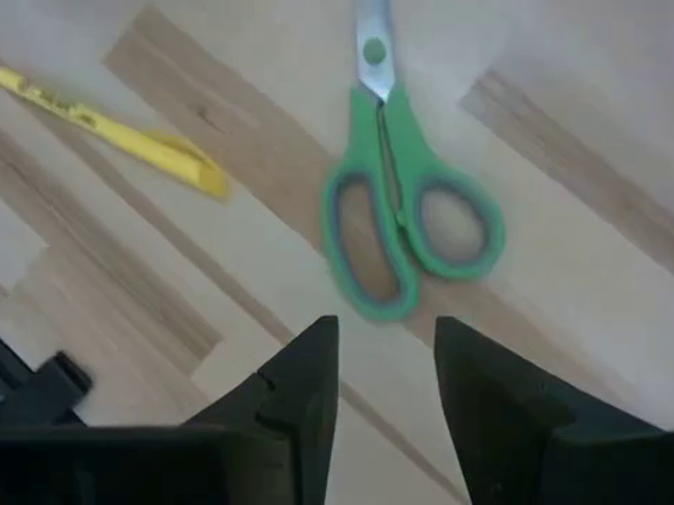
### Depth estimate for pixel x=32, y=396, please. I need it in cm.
22

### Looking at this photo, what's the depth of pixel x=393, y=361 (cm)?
21

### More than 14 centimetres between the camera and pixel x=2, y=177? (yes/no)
Yes

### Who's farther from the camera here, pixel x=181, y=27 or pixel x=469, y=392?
pixel x=181, y=27

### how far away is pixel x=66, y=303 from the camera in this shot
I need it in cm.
23

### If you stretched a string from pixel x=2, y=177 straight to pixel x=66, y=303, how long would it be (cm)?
8

